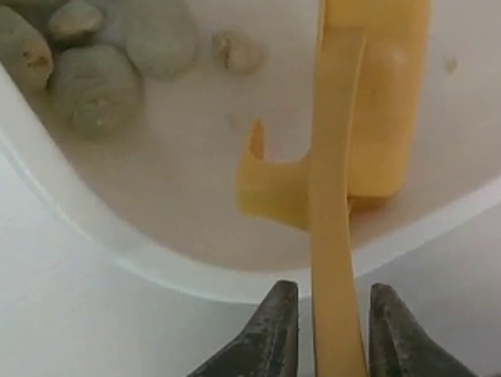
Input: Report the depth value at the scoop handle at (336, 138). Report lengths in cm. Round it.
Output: ~16cm
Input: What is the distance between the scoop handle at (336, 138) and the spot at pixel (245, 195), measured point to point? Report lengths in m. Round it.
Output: ~0.03m
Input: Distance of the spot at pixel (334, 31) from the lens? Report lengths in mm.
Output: ~171mm
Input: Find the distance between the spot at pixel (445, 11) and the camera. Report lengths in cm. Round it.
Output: ~31cm
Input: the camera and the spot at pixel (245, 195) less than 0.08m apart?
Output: no
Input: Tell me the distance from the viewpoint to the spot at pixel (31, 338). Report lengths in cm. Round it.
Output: ~24cm
